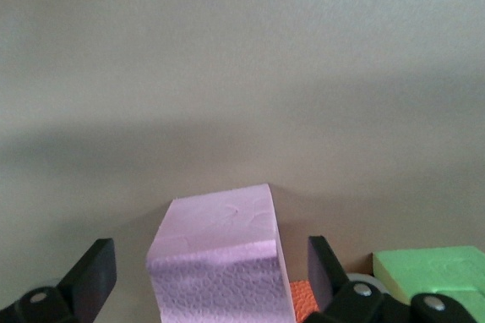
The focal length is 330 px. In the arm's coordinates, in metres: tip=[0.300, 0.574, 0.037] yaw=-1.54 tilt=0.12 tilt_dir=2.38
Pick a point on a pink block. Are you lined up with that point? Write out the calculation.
Pink block: pixel (220, 262)
Where the gripper would land: (212, 242)
Gap right in the image ≈ 0.007 m
Gap up in the image ≈ 0.009 m (as if seen from straight overhead; perspective puts the point's pixel below the landing spot)
Image right, in the arm's axes = (cos(yaw), sin(yaw)) = (cos(-1.54), sin(-1.54)) = (0.031, -1.000)
Image up, in the arm's axes = (-sin(yaw), cos(yaw)) = (1.000, 0.031)
Move = gap right × image right + gap up × image up = 0.007 × (0.031, -1.000) + 0.009 × (1.000, 0.031) = (0.009, -0.007) m
Goal = tip + move = (0.300, 0.574) + (0.009, -0.007) = (0.309, 0.567) m
Distance to move = √(0.009² + (-0.007)²) = 0.011 m
Lined up (within 0.02 m)? 0.011 < 0.02, so yes
